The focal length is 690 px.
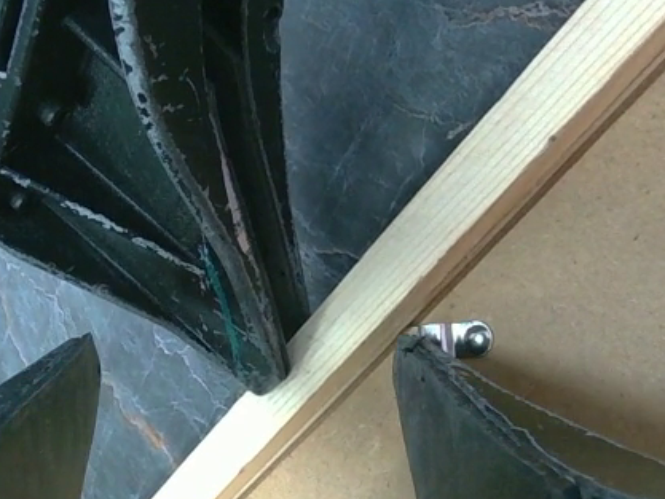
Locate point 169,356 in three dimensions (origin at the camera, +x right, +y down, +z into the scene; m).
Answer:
(-0.055, 0.036, 0.226)

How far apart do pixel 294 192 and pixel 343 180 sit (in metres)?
0.018

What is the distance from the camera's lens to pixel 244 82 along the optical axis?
0.138 meters

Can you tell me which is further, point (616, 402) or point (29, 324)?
point (29, 324)

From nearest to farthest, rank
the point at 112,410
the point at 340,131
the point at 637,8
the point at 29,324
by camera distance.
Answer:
the point at 637,8, the point at 340,131, the point at 112,410, the point at 29,324

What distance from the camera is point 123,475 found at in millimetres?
235

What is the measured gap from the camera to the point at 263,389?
0.545 feet

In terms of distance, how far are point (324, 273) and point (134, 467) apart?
10.5 cm

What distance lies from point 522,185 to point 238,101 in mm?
58

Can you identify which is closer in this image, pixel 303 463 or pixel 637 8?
pixel 637 8

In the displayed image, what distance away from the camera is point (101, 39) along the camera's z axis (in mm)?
117

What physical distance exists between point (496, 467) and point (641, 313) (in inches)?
2.14

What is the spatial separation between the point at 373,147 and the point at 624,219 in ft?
0.225

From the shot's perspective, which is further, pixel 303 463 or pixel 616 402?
pixel 303 463

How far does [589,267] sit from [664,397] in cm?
2.6

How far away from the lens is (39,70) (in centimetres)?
12.0

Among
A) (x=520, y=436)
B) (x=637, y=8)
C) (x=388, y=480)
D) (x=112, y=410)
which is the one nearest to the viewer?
(x=520, y=436)

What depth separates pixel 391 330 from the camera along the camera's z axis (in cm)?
15.5

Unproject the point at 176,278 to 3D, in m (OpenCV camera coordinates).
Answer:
(-0.036, 0.007, 0.153)

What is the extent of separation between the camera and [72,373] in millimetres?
118

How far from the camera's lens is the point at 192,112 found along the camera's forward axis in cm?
12.5

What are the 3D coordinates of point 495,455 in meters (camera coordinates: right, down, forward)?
(0.021, 0.027, 0.091)

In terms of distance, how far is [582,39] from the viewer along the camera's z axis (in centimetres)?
13.3
